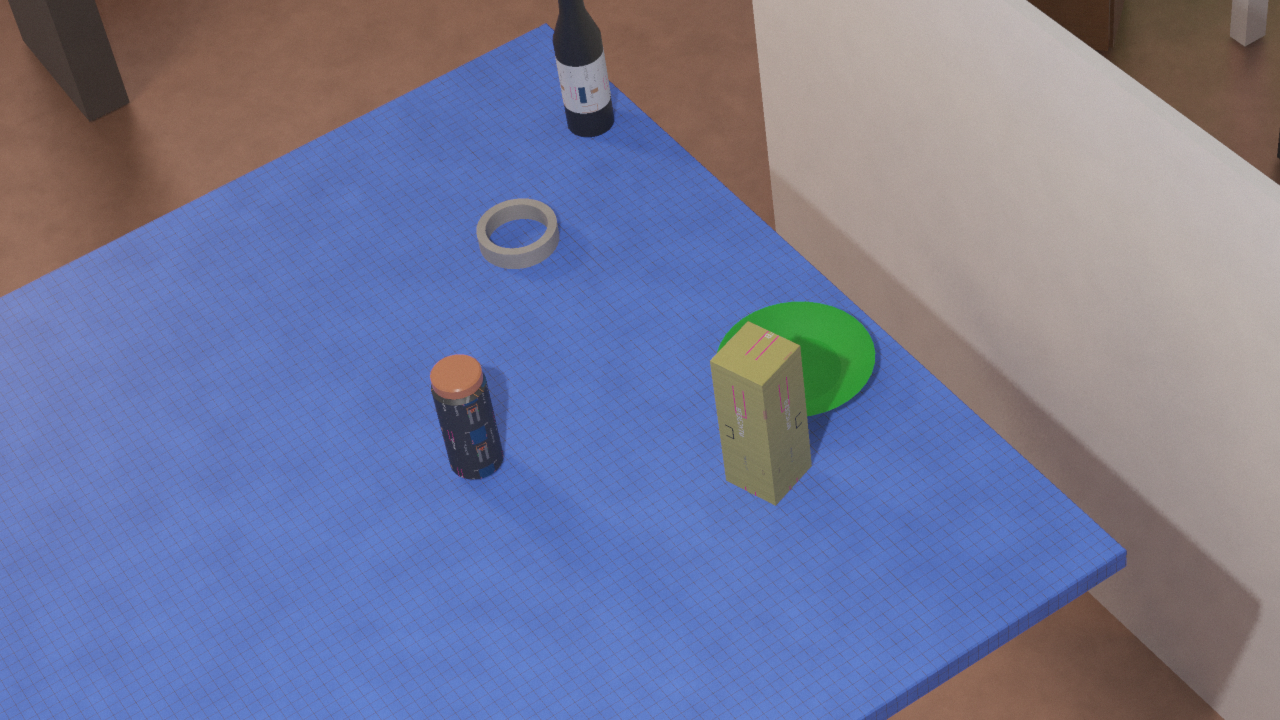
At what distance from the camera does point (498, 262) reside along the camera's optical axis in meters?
2.969

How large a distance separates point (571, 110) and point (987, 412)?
0.794 metres

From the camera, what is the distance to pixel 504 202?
9.896 feet

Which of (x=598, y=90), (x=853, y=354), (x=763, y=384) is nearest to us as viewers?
(x=763, y=384)

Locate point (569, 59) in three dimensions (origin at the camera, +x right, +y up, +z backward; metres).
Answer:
(-0.086, 0.366, -3.028)

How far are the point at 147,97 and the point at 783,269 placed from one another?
1927 mm

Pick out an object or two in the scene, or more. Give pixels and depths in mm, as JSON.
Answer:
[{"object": "jar", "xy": [466, 416], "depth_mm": 2664}]

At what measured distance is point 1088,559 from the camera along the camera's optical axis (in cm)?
257.3

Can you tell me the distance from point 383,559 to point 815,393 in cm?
51.2

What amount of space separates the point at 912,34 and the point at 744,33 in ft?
4.247

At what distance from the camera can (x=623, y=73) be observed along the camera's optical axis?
14.371ft

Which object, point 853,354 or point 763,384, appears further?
point 853,354

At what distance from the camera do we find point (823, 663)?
252.0cm

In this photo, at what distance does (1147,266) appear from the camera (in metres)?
2.925

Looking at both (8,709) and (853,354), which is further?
(853,354)

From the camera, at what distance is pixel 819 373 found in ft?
9.155

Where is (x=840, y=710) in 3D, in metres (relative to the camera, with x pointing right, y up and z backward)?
(0.200, -0.349, -2.478)

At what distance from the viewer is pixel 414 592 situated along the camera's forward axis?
264.5 centimetres
